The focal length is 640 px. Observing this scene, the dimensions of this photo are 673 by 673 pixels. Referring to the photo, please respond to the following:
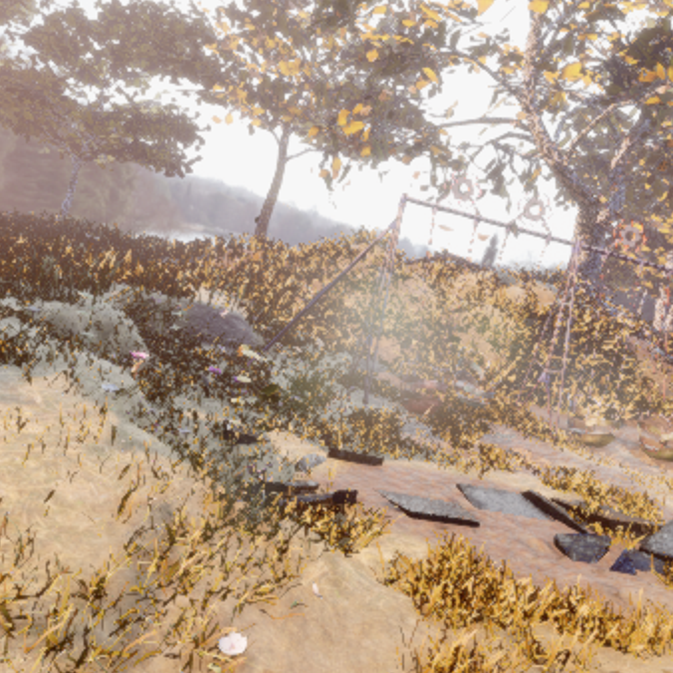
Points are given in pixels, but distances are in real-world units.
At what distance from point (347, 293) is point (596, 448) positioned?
598 inches

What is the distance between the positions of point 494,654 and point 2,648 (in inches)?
188

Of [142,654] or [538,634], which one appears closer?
[142,654]

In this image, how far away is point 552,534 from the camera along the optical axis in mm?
11919

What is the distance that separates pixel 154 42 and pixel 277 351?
33.8 meters

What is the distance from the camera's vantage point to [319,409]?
16801 mm

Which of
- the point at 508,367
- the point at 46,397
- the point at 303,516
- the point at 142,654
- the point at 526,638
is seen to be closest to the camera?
the point at 142,654

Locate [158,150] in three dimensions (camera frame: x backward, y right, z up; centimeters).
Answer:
(-4921, -1370, 1470)

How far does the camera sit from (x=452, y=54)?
28.4 metres

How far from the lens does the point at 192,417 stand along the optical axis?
1380 centimetres

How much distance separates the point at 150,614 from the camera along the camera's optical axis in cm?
614

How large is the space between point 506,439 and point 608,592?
10022 mm

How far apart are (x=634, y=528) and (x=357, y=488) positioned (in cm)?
558

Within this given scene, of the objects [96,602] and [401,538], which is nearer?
[96,602]

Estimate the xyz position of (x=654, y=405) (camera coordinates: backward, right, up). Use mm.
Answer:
(-28067, 14252, -2947)

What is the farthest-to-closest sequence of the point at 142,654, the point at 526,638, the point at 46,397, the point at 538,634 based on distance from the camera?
the point at 46,397
the point at 538,634
the point at 526,638
the point at 142,654

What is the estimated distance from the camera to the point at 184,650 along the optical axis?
6155 millimetres

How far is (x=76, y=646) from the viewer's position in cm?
548

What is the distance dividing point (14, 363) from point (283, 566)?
5.99m

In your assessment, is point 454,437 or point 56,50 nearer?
point 454,437

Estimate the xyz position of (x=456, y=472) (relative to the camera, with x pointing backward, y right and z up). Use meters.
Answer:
(-14.21, 2.69, -2.88)

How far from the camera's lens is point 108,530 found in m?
7.01

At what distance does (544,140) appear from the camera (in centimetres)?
3027
